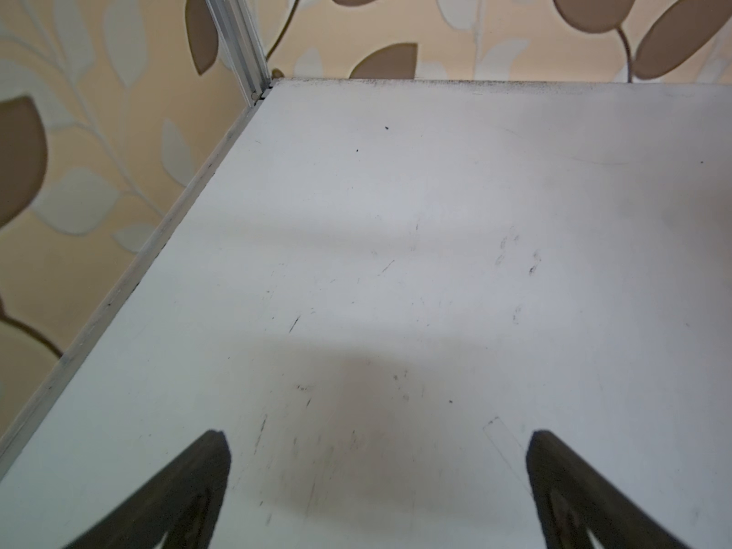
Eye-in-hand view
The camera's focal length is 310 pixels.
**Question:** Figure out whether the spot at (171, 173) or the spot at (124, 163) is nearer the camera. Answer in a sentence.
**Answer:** The nearer to the camera, of the spot at (124, 163) and the spot at (171, 173), is the spot at (124, 163).

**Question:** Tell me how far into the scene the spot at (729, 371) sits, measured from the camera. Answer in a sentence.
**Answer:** In this image, the depth of the spot at (729, 371) is roughly 173 mm.

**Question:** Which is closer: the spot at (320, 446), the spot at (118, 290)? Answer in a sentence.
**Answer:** Comparing the spot at (320, 446) and the spot at (118, 290), the smaller distance from the camera belongs to the spot at (320, 446).

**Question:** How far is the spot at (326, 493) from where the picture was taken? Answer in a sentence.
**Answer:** The spot at (326, 493) lies at roughly 167 mm from the camera.

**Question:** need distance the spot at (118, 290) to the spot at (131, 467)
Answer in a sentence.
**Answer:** The distance separating the spot at (118, 290) and the spot at (131, 467) is roughly 173 mm.

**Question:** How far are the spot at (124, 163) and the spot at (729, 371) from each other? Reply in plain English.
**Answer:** Straight-line distance, the spot at (124, 163) to the spot at (729, 371): 483 mm.

